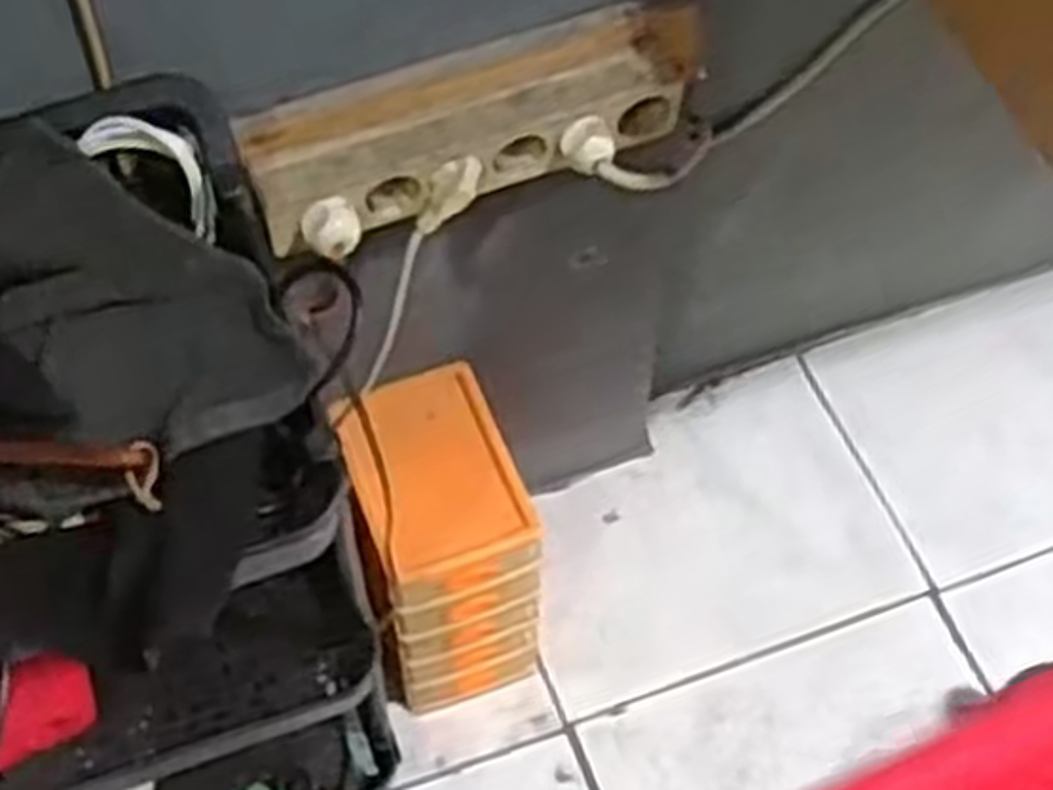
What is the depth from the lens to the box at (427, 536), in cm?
127.5
